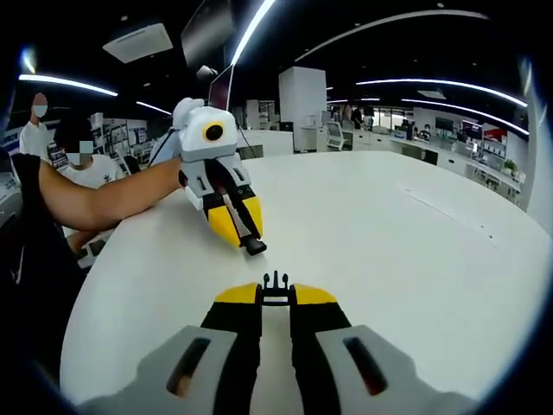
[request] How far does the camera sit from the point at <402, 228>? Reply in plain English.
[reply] The point at <402, 228> lies at roughly 214 mm from the camera.
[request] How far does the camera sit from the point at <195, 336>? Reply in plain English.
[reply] The point at <195, 336> lies at roughly 52 mm from the camera.
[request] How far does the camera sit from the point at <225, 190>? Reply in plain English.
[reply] The point at <225, 190> lies at roughly 238 mm from the camera.
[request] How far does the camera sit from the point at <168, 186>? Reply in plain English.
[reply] The point at <168, 186> lies at roughly 285 mm from the camera.
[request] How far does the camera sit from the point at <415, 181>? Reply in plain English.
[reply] The point at <415, 181> lies at roughly 383 mm from the camera.
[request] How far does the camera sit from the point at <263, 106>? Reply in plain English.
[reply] The point at <263, 106> lies at roughly 5196 mm from the camera.
